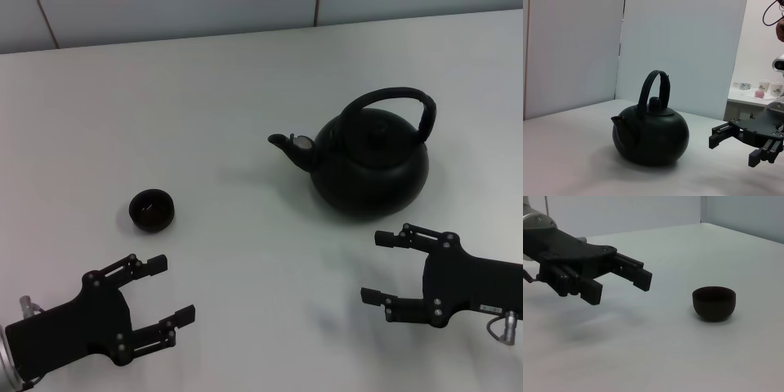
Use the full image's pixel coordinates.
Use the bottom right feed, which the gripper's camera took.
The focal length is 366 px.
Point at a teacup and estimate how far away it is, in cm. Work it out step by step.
Location: (714, 303)
Opposite edges: (693, 304), (735, 304)
Size in pixels = 735 − 693 = 42 px
Real size ≈ 4.9 cm
Depth = focal length × real size / size in pixels = 366 × 4.9 / 42 = 42.7 cm
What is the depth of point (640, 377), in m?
0.322
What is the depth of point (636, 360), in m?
0.350
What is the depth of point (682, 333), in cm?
39.7
